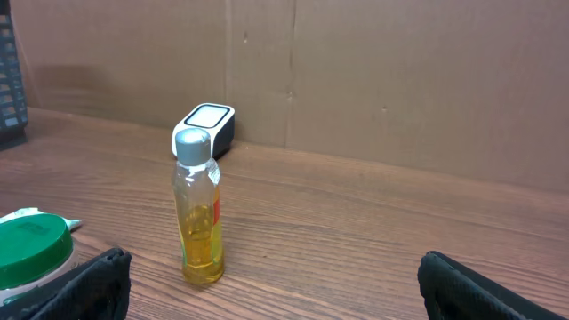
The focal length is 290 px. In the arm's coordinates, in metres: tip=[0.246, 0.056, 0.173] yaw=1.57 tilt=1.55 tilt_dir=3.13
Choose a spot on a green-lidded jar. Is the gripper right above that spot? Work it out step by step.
Green-lidded jar: pixel (38, 252)
Spot straight below the gripper: below the picture
Error right in the picture ≈ -0.188 m
Error up in the picture ≈ 0.101 m
Picture right, in the arm's axes = (cos(yaw), sin(yaw)) = (cos(1.57), sin(1.57)) = (0.001, 1.000)
Picture up, in the arm's axes = (-sin(yaw), cos(yaw)) = (-1.000, 0.001)
Move = error right · picture right + error up · picture up = -0.188 · (0.001, 1.000) + 0.101 · (-1.000, 0.001) = (-0.101, -0.188) m
Goal = tip + move = (0.246, 0.056) + (-0.101, -0.188) = (0.145, -0.132) m
Length of the move = √((-0.101)² + (-0.188)²) = 0.213 m
Lined up (within 0.02 m)? 0.213 ≥ 0.02, so no
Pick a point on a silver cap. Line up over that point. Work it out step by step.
Silver cap: pixel (192, 138)
Spot straight below the gripper: below the picture
Error right in the picture ≈ -0.077 m
Error up in the picture ≈ 0.166 m
Picture right, in the arm's axes = (cos(yaw), sin(yaw)) = (cos(1.57), sin(1.57)) = (0.001, 1.000)
Picture up, in the arm's axes = (-sin(yaw), cos(yaw)) = (-1.000, 0.001)
Move = error right · picture right + error up · picture up = -0.077 · (0.001, 1.000) + 0.166 · (-1.000, 0.001) = (-0.166, -0.077) m
Goal = tip + move = (0.246, 0.056) + (-0.166, -0.077) = (0.080, -0.021) m
Length of the move = √((-0.166)² + (-0.077)²) = 0.183 m
Lined up before moving (within 0.02 m)? 0.183 ≥ 0.02, so no
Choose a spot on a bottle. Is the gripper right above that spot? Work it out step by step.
Bottle: pixel (196, 177)
Spot straight below the gripper: below the picture
Error right in the picture ≈ -0.074 m
Error up in the picture ≈ 0.159 m
Picture right, in the arm's axes = (cos(yaw), sin(yaw)) = (cos(1.57), sin(1.57)) = (0.001, 1.000)
Picture up, in the arm's axes = (-sin(yaw), cos(yaw)) = (-1.000, 0.001)
Move = error right · picture right + error up · picture up = -0.074 · (0.001, 1.000) + 0.159 · (-1.000, 0.001) = (-0.159, -0.074) m
Goal = tip + move = (0.246, 0.056) + (-0.159, -0.074) = (0.087, -0.018) m
Length of the move = √((-0.159)² + (-0.074)²) = 0.175 m
Lined up (within 0.02 m)? 0.175 ≥ 0.02, so no
